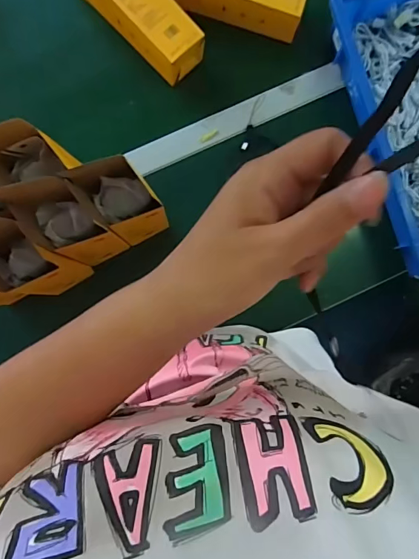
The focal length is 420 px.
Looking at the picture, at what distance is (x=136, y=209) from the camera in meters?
0.462

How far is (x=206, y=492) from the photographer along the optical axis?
7.69 inches

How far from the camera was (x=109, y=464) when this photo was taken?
20.6 centimetres

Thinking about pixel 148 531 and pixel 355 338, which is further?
pixel 355 338

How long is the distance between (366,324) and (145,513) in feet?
3.701

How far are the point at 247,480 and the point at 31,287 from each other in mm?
470

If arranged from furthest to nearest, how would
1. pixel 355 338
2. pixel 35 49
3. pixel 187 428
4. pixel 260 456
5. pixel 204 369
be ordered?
pixel 355 338 → pixel 35 49 → pixel 204 369 → pixel 187 428 → pixel 260 456

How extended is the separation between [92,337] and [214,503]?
11.9 cm

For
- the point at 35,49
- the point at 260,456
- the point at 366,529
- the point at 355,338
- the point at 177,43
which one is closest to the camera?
the point at 366,529

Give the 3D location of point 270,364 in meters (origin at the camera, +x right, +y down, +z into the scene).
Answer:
(0.047, 0.065, 0.316)

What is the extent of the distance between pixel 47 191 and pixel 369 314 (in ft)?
3.312

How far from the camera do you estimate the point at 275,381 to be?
275 mm

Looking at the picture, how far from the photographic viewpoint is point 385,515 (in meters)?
0.177

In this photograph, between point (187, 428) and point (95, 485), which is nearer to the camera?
point (95, 485)

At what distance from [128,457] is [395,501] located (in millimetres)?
125

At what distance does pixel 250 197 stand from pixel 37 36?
2.245ft

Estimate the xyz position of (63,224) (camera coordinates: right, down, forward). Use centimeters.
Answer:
(-15.7, -5.9, 45.9)

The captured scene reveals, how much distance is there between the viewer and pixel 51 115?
0.750 m

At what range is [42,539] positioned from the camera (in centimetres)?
18.2

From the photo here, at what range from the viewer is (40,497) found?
199 millimetres

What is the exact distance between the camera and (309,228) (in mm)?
190

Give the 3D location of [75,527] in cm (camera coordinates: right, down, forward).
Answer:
(-5.9, 10.8, 18.4)
